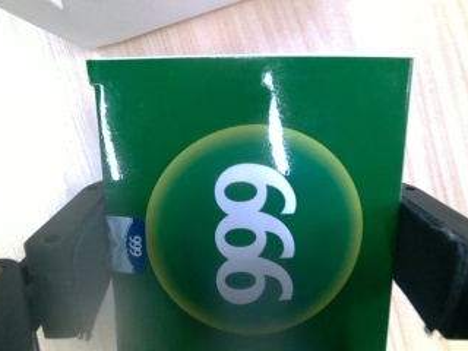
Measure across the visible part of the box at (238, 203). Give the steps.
True span ≈ 7.2 cm
Edges: (107, 203), (398, 203)
Span in the image = 398 − 107 = 291 px
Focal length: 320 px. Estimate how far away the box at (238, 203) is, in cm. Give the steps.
Depth = focal length × true span ÷ span in the image = 320 × 7.2 ÷ 291 = 7.9 cm
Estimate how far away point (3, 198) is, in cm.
18.6
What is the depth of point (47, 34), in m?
0.174
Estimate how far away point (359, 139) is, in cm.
7.4
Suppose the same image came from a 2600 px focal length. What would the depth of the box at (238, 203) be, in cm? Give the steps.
Depth = focal length × true span ÷ span in the image = 2600 × 7.2 ÷ 291 = 64.3 cm
